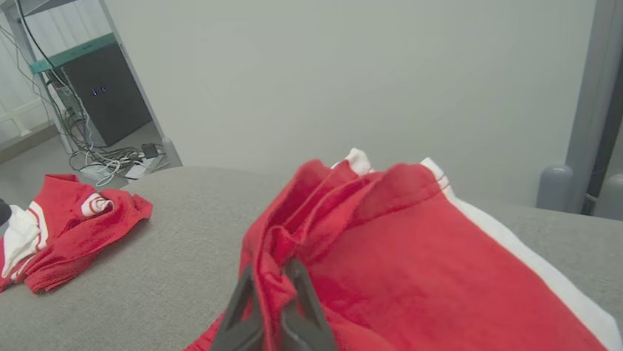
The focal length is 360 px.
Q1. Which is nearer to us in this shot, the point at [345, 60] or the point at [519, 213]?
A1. the point at [519, 213]

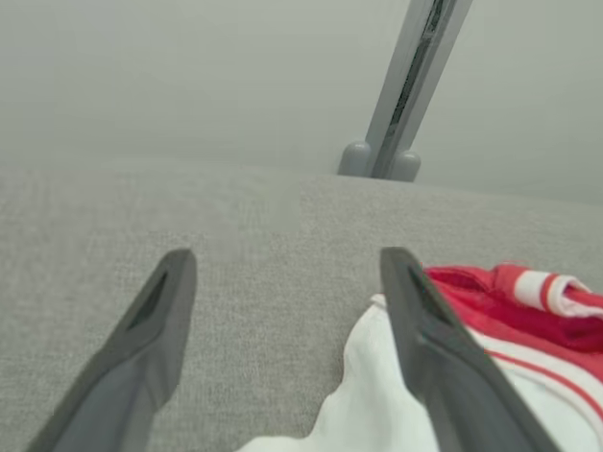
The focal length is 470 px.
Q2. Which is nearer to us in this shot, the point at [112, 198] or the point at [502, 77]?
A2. the point at [112, 198]

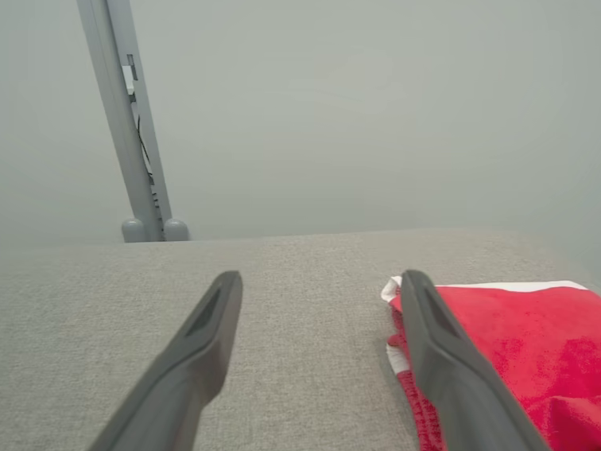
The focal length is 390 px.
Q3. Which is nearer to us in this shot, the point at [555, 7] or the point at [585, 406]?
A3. the point at [585, 406]

